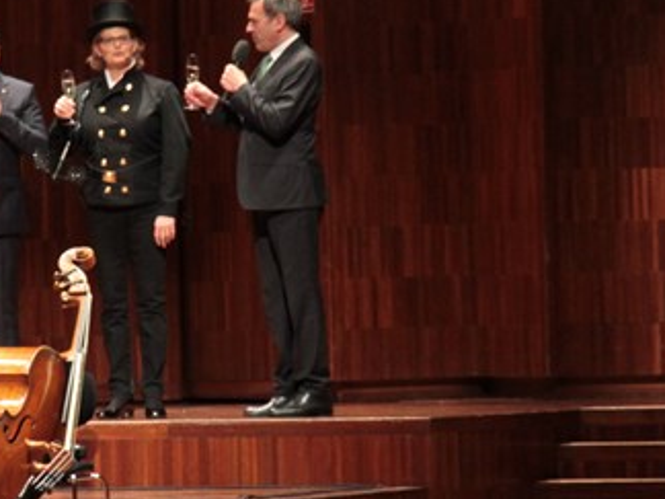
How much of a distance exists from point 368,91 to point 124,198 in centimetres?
276

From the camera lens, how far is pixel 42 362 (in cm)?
1691

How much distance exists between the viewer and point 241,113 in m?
19.3

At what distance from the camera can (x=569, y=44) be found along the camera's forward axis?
74.3 feet

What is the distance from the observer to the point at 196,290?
904 inches

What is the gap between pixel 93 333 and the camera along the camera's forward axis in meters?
22.5

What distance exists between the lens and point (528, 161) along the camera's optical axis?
22412mm

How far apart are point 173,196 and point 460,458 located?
1444 millimetres

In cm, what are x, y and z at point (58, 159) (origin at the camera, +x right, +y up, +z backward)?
(-97, 32, -1990)

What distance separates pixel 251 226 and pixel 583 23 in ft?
6.56

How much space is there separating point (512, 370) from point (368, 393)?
58cm

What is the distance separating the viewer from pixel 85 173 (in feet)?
65.7

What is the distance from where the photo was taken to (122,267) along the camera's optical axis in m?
20.2

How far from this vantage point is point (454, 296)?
22.7 metres

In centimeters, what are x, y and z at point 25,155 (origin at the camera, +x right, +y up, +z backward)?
(-116, 36, -2113)

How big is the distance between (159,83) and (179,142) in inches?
14.7

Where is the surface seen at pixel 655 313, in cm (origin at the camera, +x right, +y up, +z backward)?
(130, -26, -2260)

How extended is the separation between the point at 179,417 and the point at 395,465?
3.67 ft
